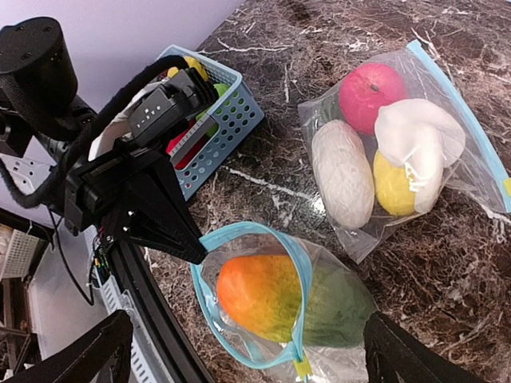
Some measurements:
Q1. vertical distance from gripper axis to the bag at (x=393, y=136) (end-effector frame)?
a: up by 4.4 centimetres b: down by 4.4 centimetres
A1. a

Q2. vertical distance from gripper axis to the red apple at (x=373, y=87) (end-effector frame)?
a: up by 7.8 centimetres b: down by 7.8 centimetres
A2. a

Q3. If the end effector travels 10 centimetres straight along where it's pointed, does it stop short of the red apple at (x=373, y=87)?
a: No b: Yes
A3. b

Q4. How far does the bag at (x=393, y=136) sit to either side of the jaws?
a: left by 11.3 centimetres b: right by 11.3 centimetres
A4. b

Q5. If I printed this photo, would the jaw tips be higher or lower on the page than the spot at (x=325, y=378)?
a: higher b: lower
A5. a

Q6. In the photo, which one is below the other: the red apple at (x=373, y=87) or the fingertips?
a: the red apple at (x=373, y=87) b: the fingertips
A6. b

